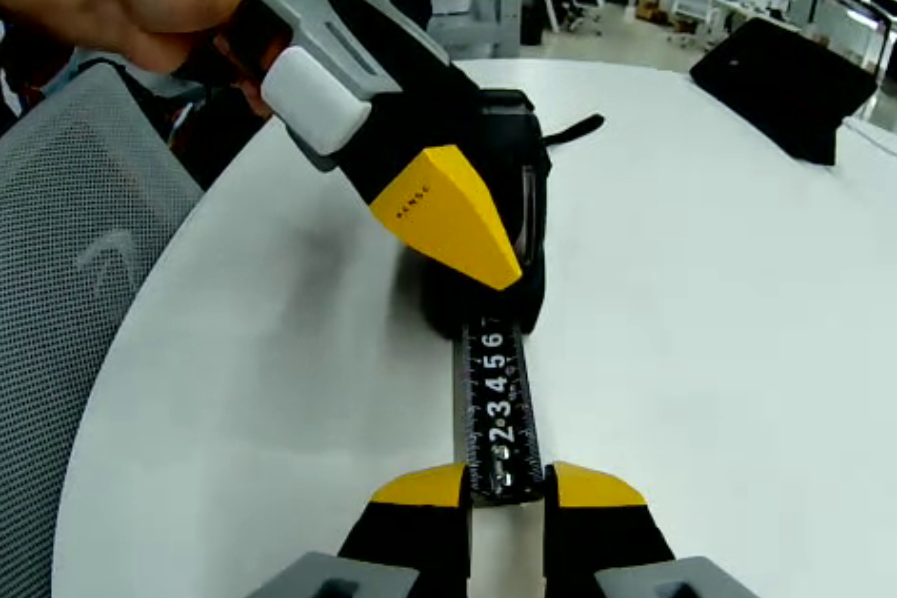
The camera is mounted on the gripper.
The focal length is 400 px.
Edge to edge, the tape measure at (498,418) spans 2.1 cm.
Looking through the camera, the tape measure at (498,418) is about 12.1 cm away.
